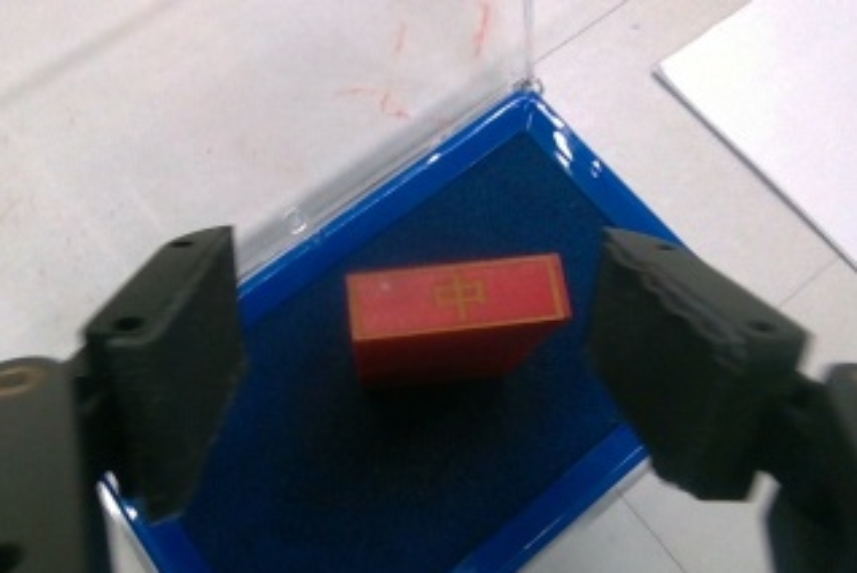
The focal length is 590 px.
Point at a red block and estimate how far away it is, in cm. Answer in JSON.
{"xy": [458, 316], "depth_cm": 9.3}
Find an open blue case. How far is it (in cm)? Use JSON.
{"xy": [557, 507], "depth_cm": 11.7}
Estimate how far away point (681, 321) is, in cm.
7.3
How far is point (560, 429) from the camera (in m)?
0.122
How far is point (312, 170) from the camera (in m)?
0.155
